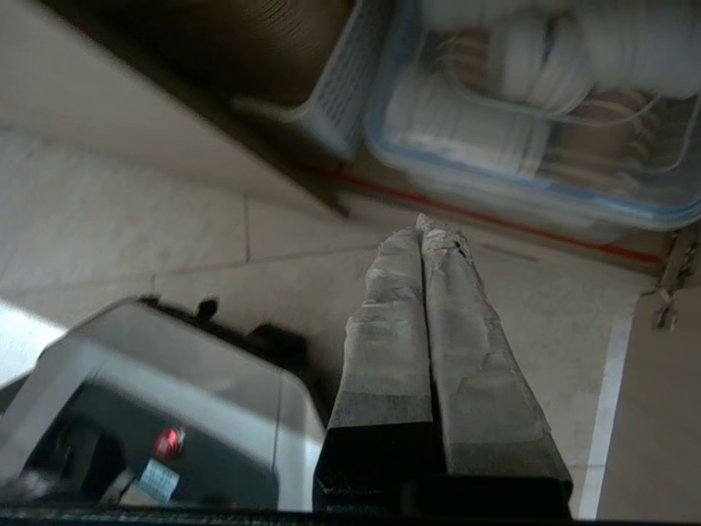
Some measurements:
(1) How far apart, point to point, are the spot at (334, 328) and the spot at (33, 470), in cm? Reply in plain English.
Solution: Straight-line distance, the spot at (334, 328) to the spot at (33, 470): 40.3cm.
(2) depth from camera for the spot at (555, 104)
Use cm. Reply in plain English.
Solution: The camera is separated from the spot at (555, 104) by 41.7cm.
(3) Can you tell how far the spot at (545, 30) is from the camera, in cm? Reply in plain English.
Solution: Along the camera's viewing axis, the spot at (545, 30) is 40.5cm out.
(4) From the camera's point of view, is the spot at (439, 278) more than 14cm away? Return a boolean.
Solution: False
